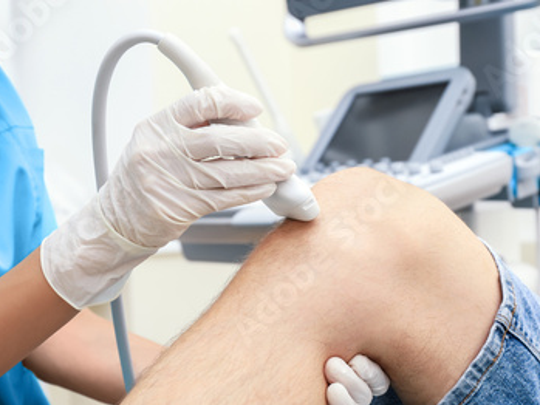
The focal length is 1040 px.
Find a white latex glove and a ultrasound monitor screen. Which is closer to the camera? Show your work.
White latex glove: at (166, 190), depth ~ 79.2 cm
Ultrasound monitor screen: at (384, 124), depth ~ 134.9 cm
Depths: 79.2 < 134.9
Closer: white latex glove
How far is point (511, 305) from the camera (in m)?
0.78
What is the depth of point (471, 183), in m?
1.16
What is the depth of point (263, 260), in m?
0.77
